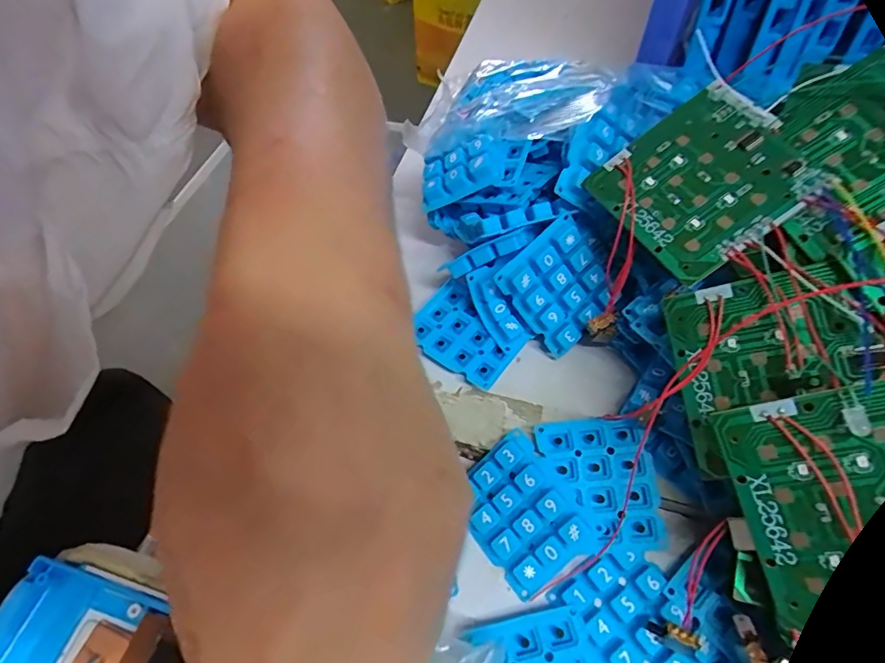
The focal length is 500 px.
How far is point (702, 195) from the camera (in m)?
0.214
